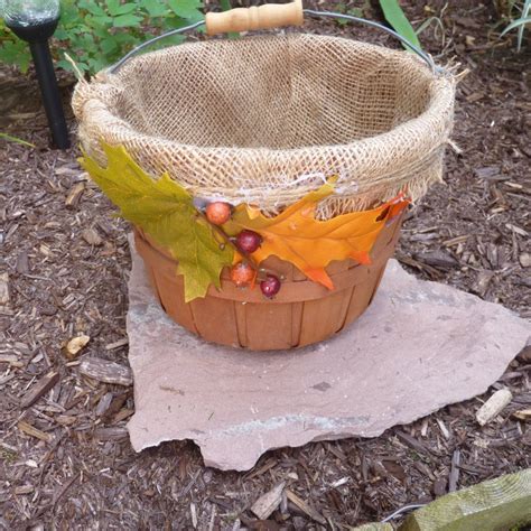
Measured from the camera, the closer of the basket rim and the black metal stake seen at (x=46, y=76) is the basket rim.
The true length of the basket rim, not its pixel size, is 26 cm.
